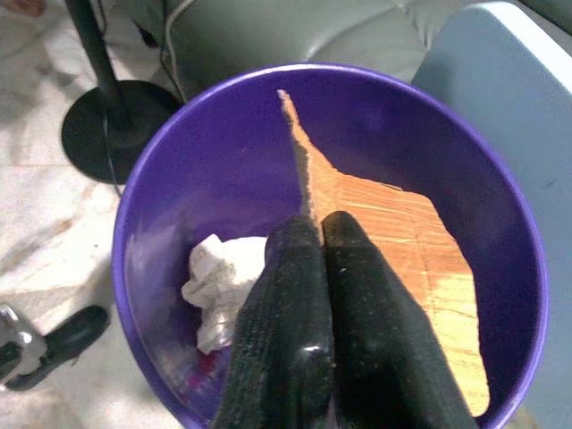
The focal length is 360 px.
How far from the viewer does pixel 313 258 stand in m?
0.069

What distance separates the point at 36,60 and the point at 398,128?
0.993 meters

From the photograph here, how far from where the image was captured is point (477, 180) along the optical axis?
0.271 metres

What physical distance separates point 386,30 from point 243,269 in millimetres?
403

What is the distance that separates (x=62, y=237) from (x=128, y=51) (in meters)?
0.521

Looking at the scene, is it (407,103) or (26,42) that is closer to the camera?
(407,103)

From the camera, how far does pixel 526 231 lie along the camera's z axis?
0.245 meters

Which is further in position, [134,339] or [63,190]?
[63,190]

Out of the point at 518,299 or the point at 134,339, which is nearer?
the point at 134,339

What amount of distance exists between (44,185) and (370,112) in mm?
767

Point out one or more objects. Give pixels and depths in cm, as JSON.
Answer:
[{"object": "purple bin", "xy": [169, 188], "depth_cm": 25.9}, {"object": "cardboard scrap", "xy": [393, 231], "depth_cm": 15.7}]

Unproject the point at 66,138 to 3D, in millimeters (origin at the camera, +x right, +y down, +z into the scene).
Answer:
(-492, -160, 816)

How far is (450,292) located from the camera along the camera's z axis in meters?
0.142

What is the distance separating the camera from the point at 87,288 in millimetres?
707

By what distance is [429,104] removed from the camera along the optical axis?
270 mm

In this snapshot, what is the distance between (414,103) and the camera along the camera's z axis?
27.5 cm

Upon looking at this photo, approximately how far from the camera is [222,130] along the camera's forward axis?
0.905ft

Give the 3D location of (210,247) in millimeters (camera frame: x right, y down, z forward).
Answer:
(-74, 37, 360)
